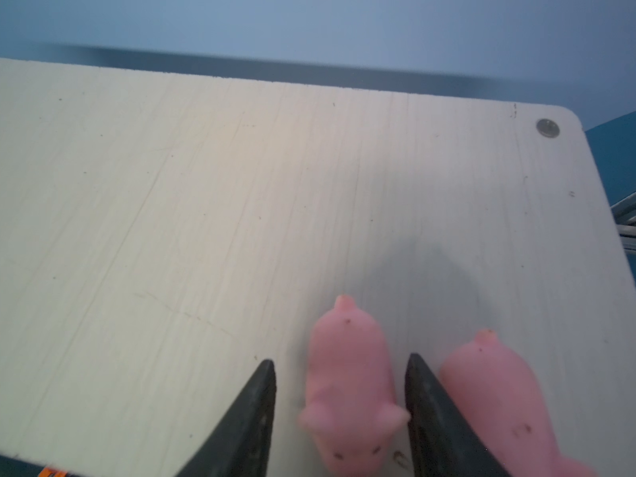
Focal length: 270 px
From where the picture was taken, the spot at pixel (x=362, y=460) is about 8.3 centimetres away.
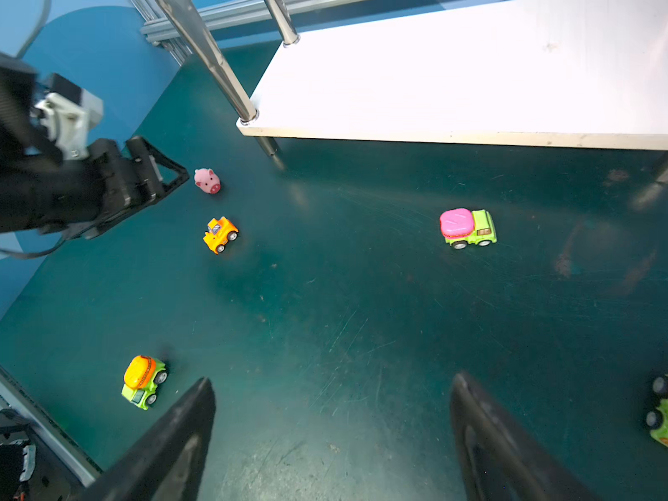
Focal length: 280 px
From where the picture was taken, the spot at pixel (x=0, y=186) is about 18.9 centimetres away.
